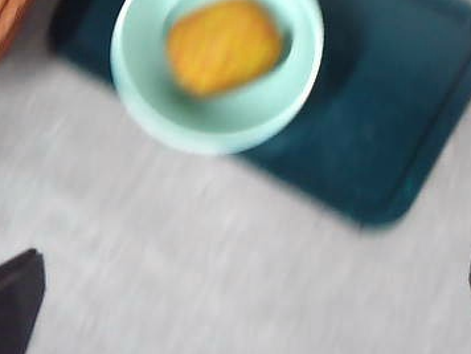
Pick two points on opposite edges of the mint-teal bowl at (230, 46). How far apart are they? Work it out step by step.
Physical size ≈ 12.1 cm
Edges: (111, 46), (322, 46)
Size in the image = 322 - 111 = 211 px
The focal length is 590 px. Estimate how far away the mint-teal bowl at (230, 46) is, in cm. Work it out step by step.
Depth = focal length * physical size / size in the image = 590 * 12.1 / 211 = 33.8 cm
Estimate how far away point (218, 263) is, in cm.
38.4
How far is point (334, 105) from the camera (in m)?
0.385
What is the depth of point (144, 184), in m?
0.395
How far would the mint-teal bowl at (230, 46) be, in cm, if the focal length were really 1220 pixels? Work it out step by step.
Depth = focal length * physical size / size in the image = 1220 * 12.1 / 211 = 70.0 cm
